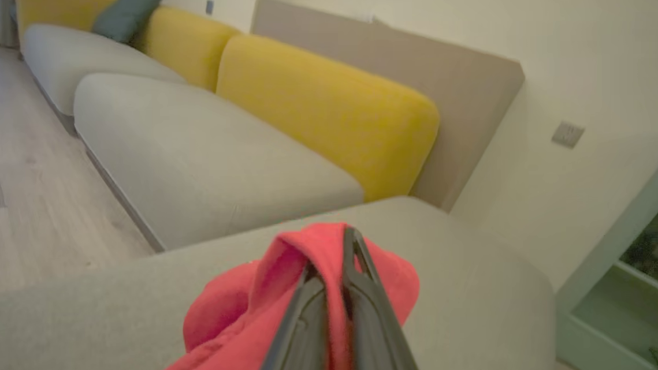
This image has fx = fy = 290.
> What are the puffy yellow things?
Sofa back cushions
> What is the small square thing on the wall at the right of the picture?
A wall switch or socket
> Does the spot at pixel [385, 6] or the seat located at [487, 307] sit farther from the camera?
When the spot at pixel [385, 6] and the seat located at [487, 307] are compared by camera distance, the farther is the spot at pixel [385, 6].
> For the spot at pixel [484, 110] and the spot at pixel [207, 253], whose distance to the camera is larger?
Out of the spot at pixel [484, 110] and the spot at pixel [207, 253], the one further from the camera is the spot at pixel [484, 110].
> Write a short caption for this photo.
A gripper holding red cloth near a sofa
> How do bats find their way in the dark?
Many bats make high-pitched sounds and listen for the echoes.
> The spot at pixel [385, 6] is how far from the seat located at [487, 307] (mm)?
The distance of the seat located at [487, 307] from the spot at pixel [385, 6] is about 1415 millimeters.
